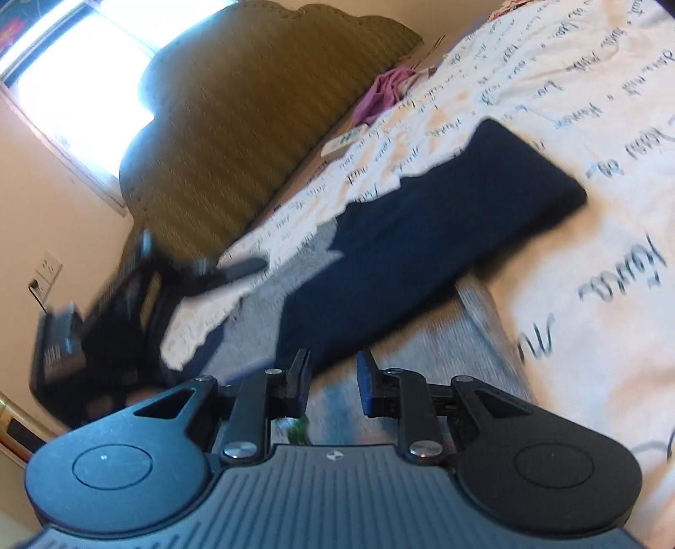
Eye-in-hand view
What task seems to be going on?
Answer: Folding or handling clothes
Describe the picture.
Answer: A black gripper is in front of navy and gray clothing lying on a bed with white, script-printed bedding, with an olive headboard and a bright window behind and another dark gripper or robotic device blurred on the left.
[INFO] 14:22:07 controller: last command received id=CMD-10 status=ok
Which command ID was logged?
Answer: CMD-10
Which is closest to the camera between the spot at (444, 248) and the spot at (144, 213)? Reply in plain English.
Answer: Between the spot at (144, 213) and the spot at (444, 248), the nearer to the camera turns out to be the spot at (444, 248).
